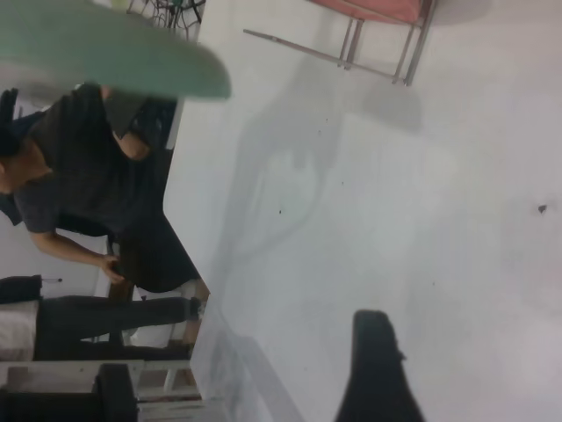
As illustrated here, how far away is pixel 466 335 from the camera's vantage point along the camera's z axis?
310mm

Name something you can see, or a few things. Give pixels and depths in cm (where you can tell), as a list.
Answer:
- rack (350, 43): 45.4 cm
- person (87, 185): 156.3 cm
- green plate (105, 53)

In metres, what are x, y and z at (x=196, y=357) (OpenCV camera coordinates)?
(-0.105, 0.187, 0.707)

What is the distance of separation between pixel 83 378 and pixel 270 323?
1.138m

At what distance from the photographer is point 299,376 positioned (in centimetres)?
47.1

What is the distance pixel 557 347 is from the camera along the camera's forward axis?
10.23 inches

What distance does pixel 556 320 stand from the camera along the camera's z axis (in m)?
0.262

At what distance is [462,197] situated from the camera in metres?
0.324

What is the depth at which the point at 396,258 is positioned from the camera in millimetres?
372

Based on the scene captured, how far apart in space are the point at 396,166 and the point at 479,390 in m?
0.159

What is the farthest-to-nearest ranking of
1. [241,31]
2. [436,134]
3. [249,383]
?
[241,31], [249,383], [436,134]

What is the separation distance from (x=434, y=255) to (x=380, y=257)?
0.175ft

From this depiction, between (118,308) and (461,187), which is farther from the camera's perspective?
(118,308)

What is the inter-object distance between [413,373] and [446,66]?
0.199 m

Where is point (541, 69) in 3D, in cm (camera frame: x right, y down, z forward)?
(14.0, -7.7, 28.5)

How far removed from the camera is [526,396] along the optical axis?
271 millimetres

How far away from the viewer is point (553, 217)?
269mm

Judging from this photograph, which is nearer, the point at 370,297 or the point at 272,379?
the point at 370,297
